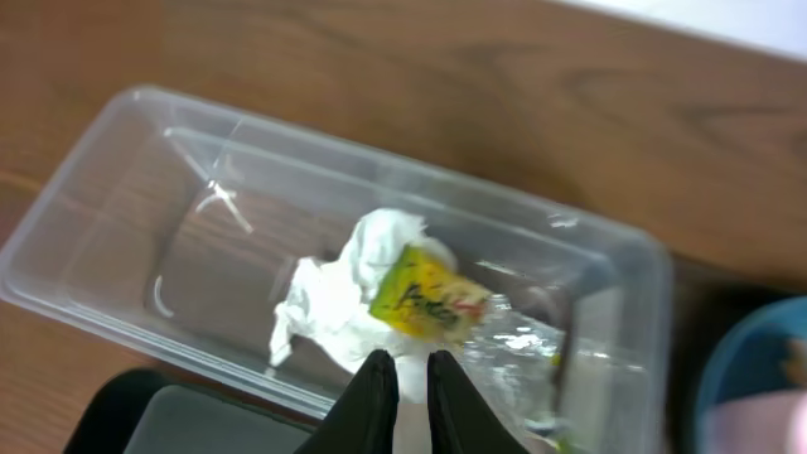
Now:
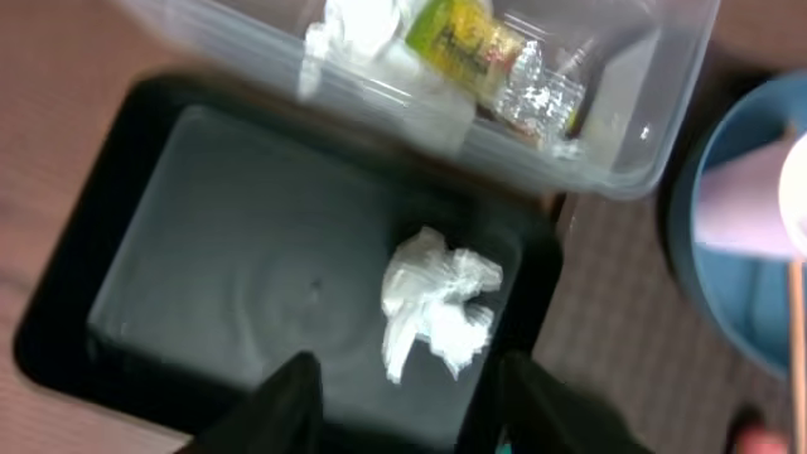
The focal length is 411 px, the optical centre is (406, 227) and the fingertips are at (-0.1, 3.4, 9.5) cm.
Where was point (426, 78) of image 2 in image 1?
[393, 342]
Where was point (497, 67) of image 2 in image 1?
[467, 319]
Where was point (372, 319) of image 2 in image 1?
out of view
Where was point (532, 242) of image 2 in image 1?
out of view
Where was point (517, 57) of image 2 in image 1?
[485, 308]
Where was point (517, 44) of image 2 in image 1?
[484, 296]
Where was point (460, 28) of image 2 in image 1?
[426, 286]
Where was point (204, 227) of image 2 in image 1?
out of view
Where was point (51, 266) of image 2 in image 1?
out of view
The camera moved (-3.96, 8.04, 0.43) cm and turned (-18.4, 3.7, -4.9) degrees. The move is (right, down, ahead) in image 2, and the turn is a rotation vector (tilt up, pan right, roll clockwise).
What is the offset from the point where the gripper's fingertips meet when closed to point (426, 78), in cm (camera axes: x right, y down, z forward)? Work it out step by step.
In image 1: (393, 342)
Lens distortion: small
With the camera's turn undone = (393, 342) rotated by (18.4, -3.7, 4.9) degrees = (363, 205)
Disparity in y = 205 - 78 = 127 px
Pixels from centre = 205 - 227 = -22 px
Depth = (focal length * move down - pixels from centre * move ahead) / disparity = (411 * 8.04 - (-22) * 0.43) / 127 = (3304.44 - (-9.46)) / 127 = 3313.9 / 127 = 26.1 cm
Right of the camera = (x - centre x) * depth / focal length = (426 - 406) * 26.1 / 411 = 1.3 cm
Down from the camera = (y - centre y) * depth / focal length = (78 - 227) * 26.1 / 411 = -9.5 cm
Offset = (right, down, depth) - fingertips = (1.3, -9.5, 26.1) - (-0.1, 3.4, 9.5) = (1.4, -12.9, 16.6) cm
Would closing now pinch that exact spot? no
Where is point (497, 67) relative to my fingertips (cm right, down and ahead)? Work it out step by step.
In image 1: (467, 319)
Lens distortion: small
With the camera's turn undone = (467, 319) rotated by (18.4, -3.7, 4.9) degrees = (437, 189)
Disparity in y = 189 - 67 = 122 px
Pixels from centre = 189 - 227 = -38 px
Depth = (focal length * move down - pixels from centre * move ahead) / disparity = (411 * 8.04 - (-38) * 0.43) / 122 = (3304.44 - (-16.34)) / 122 = 3320.78 / 122 = 27.2 cm
Right of the camera = (x - centre x) * depth / focal length = (497 - 406) * 27.2 / 411 = 6.0 cm
Down from the camera = (y - centre y) * depth / focal length = (67 - 227) * 27.2 / 411 = -10.6 cm
Offset = (right, down, depth) - fingertips = (6.0, -10.6, 27.2) - (-0.1, 3.4, 9.5) = (6.1, -14.0, 17.7) cm
Would closing now pinch that exact spot? no
